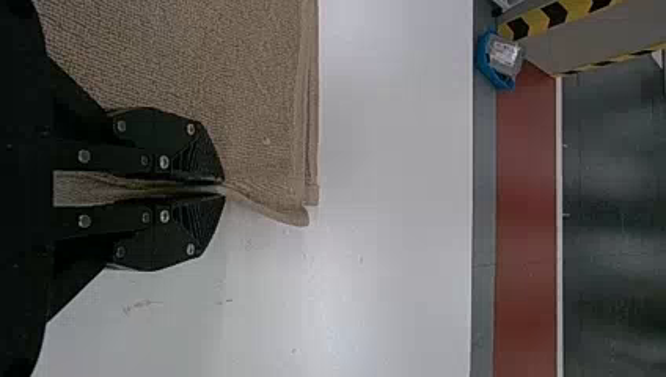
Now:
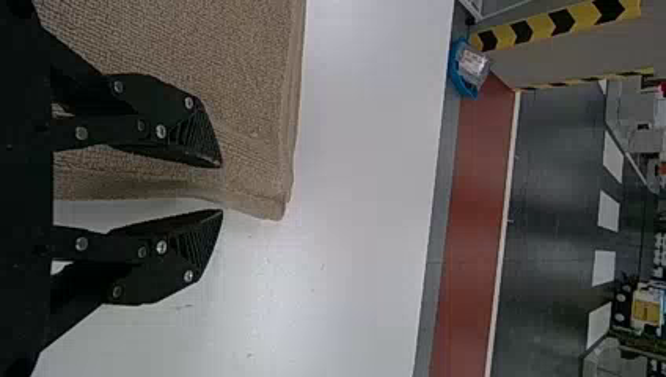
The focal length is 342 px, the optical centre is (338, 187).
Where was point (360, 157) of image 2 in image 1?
[386, 152]
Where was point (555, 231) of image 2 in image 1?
[620, 223]
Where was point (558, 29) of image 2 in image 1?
[596, 4]
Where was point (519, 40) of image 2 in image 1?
[553, 22]
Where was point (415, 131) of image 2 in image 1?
[443, 120]
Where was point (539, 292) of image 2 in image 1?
[610, 292]
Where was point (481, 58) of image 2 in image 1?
[513, 48]
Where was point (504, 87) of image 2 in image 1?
[542, 73]
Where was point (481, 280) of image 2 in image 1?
[540, 281]
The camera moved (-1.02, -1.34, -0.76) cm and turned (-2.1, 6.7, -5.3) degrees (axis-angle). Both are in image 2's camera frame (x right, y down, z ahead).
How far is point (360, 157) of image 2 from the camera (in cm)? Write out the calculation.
In image 1: (386, 152)
Lens distortion: small
Corrected for the turn = (386, 152) rotated by (2.1, -6.7, 5.3) degrees = (349, 142)
Shift in y = 142 - 157 = -15 px
Pixels from centre = 142 - 187 = -45 px
Depth = (focal length · move down - pixels from centre · move ahead) / shift = (342 · (-1.34) - (-45) · (-0.76)) / (-15) = (-458.28 - 34.2) / (-15) = -492.48 / (-15) = 32.8 cm
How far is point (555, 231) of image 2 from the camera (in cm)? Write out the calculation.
In image 1: (620, 223)
Lens distortion: small
Corrected for the turn = (620, 223) rotated by (2.1, -6.7, 5.3) degrees = (554, 230)
Shift in x = 554 - 555 = -1 px, too small to triangulate
Depth ≈ 373.4 cm
